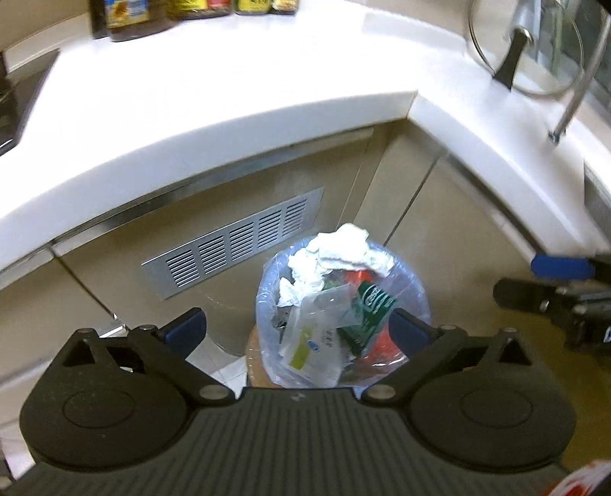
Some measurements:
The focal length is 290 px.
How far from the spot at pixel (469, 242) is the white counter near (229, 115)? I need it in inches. 12.0 inches
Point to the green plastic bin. No green plastic bin in this image
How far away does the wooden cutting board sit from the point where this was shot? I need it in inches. Not in frame
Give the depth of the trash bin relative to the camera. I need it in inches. 14.4 inches
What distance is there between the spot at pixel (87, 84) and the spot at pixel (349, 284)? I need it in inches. 15.5 inches
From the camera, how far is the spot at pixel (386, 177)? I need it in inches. 15.2 inches
